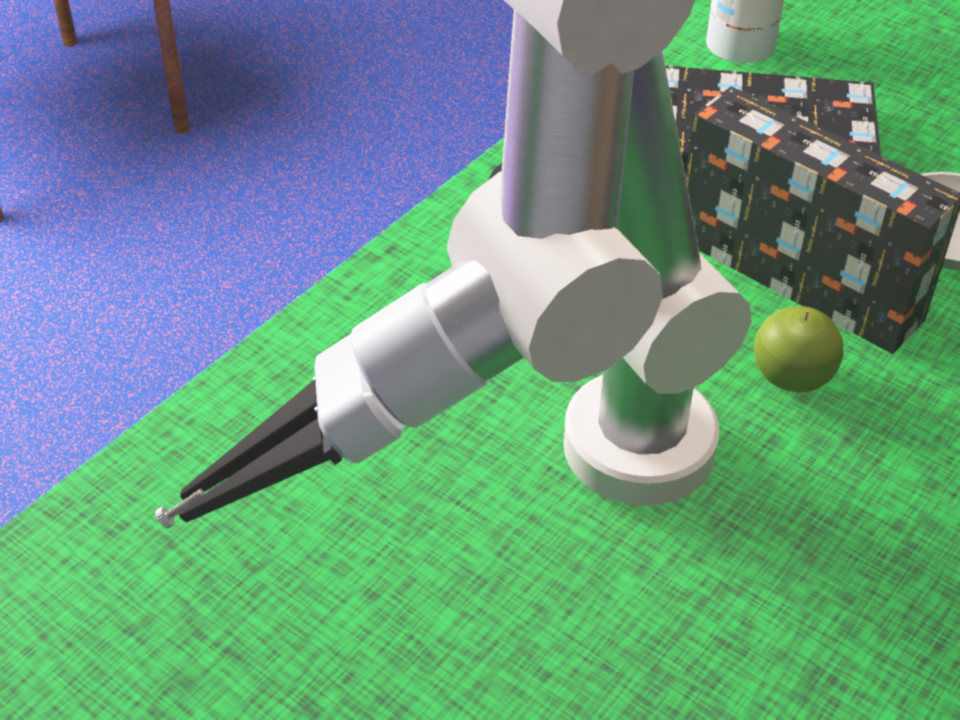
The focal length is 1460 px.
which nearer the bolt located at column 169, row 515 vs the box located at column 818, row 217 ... the bolt
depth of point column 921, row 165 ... 1.5 m
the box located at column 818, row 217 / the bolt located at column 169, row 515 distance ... 0.6 m
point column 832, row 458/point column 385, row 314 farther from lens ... point column 832, row 458
